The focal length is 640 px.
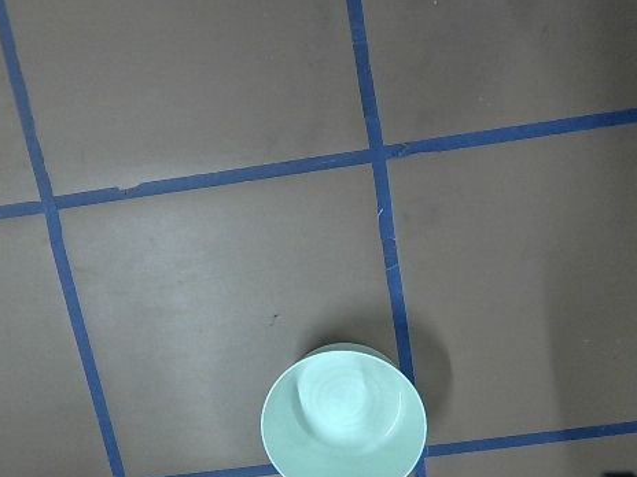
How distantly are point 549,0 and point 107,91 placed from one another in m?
0.31

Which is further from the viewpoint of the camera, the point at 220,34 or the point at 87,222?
the point at 87,222

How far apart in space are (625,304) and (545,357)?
0.229ft

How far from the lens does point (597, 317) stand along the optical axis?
0.46m

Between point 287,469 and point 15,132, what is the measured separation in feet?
1.03

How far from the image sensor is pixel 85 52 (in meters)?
0.46

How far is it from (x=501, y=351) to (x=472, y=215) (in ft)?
0.35

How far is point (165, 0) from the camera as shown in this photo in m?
0.45

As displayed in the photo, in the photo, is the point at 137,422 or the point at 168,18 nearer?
the point at 168,18

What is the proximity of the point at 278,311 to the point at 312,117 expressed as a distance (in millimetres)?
147

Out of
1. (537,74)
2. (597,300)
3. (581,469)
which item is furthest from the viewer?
(581,469)

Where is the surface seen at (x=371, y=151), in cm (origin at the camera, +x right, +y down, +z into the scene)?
(3.8, -6.2, 45.4)

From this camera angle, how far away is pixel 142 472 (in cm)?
52.5

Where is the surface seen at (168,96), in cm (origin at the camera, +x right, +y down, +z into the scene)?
(-10.5, -9.9, 45.8)

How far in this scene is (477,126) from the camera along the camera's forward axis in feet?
1.46

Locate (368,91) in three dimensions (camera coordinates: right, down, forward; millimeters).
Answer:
(35, -102, 445)

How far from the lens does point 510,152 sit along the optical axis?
445 millimetres

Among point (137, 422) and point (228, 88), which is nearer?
point (228, 88)

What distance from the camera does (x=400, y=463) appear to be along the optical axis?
0.47m

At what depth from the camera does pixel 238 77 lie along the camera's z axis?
0.45 m

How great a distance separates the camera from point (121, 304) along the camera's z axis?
49.5 centimetres

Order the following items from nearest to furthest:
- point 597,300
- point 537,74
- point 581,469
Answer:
point 537,74 < point 597,300 < point 581,469

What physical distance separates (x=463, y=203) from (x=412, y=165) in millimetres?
46
